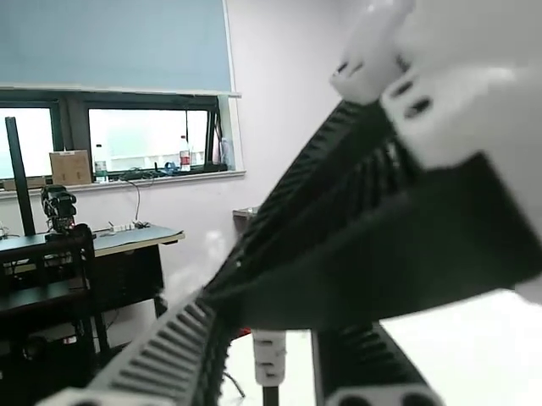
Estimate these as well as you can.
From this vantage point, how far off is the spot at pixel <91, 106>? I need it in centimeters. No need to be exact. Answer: Approximately 225 cm.
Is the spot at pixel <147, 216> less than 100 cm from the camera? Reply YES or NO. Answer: NO
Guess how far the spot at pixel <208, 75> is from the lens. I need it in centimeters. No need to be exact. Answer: Around 252 cm.
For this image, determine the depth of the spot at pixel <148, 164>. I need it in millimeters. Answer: Estimated at 2448 mm.
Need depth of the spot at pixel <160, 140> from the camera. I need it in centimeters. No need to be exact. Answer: 248 cm or so.
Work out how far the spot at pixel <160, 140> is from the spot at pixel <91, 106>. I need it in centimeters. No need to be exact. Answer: Approximately 44 cm.
